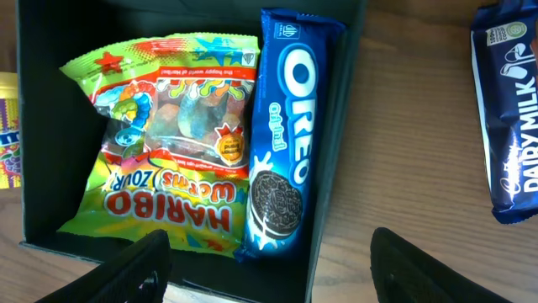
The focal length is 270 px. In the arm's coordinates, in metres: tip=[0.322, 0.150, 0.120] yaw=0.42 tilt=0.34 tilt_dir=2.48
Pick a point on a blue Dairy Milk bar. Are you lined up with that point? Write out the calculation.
Blue Dairy Milk bar: at (508, 109)
Where the gripper would land: (288, 186)
Gap right in the picture ≈ 0.137 m
Gap up in the picture ≈ 0.051 m
Picture right, in the arm's axes = (cos(yaw), sin(yaw)) = (cos(0.42), sin(0.42)) = (0.913, 0.408)
Picture up, in the arm's axes = (-sin(yaw), cos(yaw)) = (-0.408, 0.913)
Move = gap right × picture right + gap up × picture up = 0.137 × (0.913, 0.408) + 0.051 × (-0.408, 0.913) = (0.104, 0.102) m
New position = tip + move = (0.322, 0.150) + (0.104, 0.102) = (0.426, 0.252) m
Distance to move = √(0.104² + 0.102²) = 0.146 m
Lined up (within 0.02 m)? 0.146 ≥ 0.02, so no
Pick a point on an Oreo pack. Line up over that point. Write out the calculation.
Oreo pack: at (283, 143)
Where the gripper would land: (288, 186)
Gap right in the picture ≈ -0.004 m
Gap up in the picture ≈ 0.028 m
Picture right, in the arm's axes = (cos(yaw), sin(yaw)) = (cos(0.42), sin(0.42)) = (0.913, 0.408)
Picture up, in the arm's axes = (-sin(yaw), cos(yaw)) = (-0.408, 0.913)
Move = gap right × picture right + gap up × picture up = -0.004 × (0.913, 0.408) + 0.028 × (-0.408, 0.913) = (-0.015, 0.024) m
New position = tip + move = (0.322, 0.150) + (-0.015, 0.024) = (0.307, 0.174) m
Distance to move = √((-0.015)² + 0.024²) = 0.028 m
Lined up before the move (within 0.02 m)? 0.028 ≥ 0.02, so no
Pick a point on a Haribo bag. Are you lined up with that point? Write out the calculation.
Haribo bag: at (164, 143)
Where the gripper would land: (288, 186)
Gap right in the picture ≈ -0.100 m
Gap up in the picture ≈ 0.025 m
Picture right, in the arm's axes = (cos(yaw), sin(yaw)) = (cos(0.42), sin(0.42)) = (0.913, 0.408)
Picture up, in the arm's axes = (-sin(yaw), cos(yaw)) = (-0.408, 0.913)
Move = gap right × picture right + gap up × picture up = -0.100 × (0.913, 0.408) + 0.025 × (-0.408, 0.913) = (-0.102, -0.018) m
New position = tip + move = (0.322, 0.150) + (-0.102, -0.018) = (0.220, 0.132) m
Distance to move = √((-0.102)² + (-0.018)²) = 0.104 m
Lined up (within 0.02 m)? 0.104 ≥ 0.02, so no
